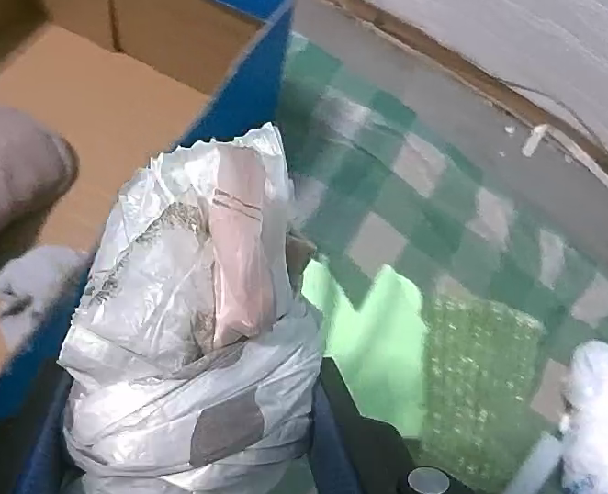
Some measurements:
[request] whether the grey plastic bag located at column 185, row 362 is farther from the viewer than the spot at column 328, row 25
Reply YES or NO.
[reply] NO
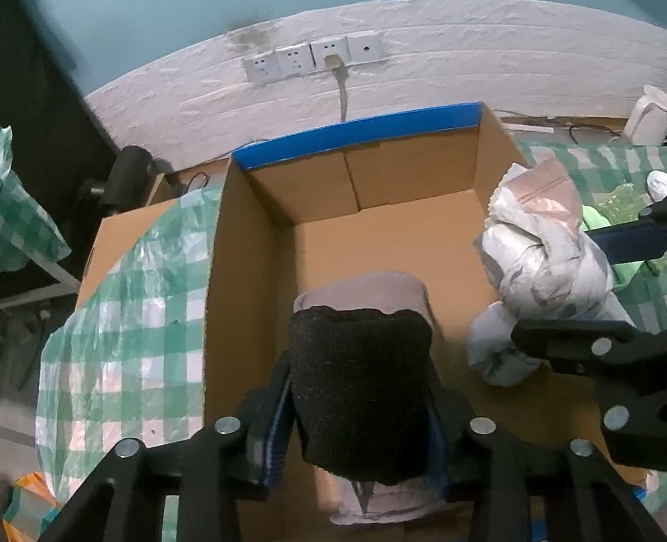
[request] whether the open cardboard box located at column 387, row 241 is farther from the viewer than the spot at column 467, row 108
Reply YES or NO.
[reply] YES
